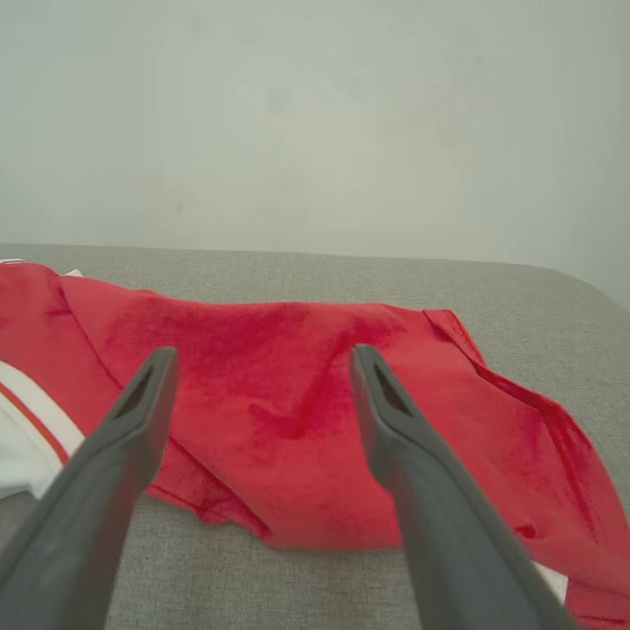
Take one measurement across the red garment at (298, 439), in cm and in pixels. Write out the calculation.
Real span ~ 12.8 cm
Opposite edges: (271, 544), (333, 305)
Span in the image = sqrt((333 - 271)**2 + (544 - 305)**2) = 247 px
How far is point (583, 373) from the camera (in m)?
0.305
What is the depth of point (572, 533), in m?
0.181
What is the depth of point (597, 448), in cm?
24.5
